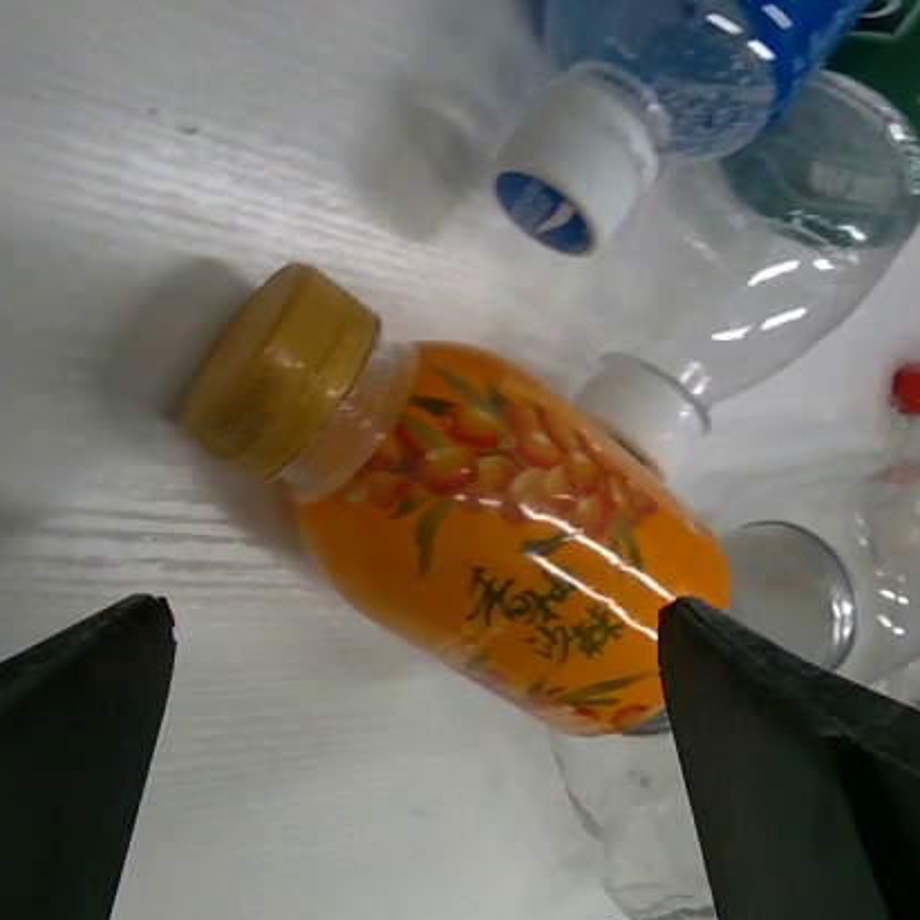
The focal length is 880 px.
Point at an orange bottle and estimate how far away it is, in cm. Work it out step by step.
Position in the image: (471, 511)
Endpoints: (384, 626), (532, 376)
Size in the image = √((532 − 384)² + (626 − 376)²) = 291 px
True size ≈ 5.8 cm
Depth = focal length × true size / size in the image = 880 × 5.8 / 291 = 17.5 cm
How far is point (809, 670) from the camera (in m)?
0.11
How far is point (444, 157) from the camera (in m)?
0.20
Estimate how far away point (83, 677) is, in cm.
11.4
